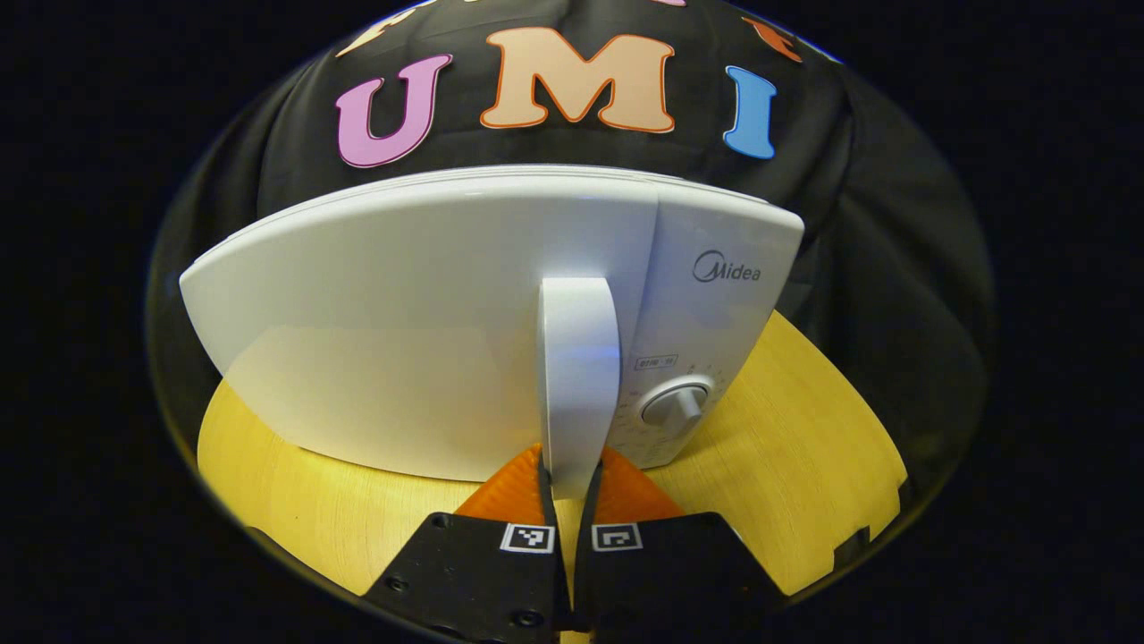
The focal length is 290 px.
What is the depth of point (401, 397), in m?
0.12
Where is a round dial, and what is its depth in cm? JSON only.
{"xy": [677, 405], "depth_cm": 12.9}
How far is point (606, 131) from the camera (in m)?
0.39
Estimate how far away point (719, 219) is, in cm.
7.9
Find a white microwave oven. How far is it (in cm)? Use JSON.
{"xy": [420, 331], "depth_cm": 9.4}
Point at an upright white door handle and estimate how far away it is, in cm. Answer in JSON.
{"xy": [578, 376], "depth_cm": 7.6}
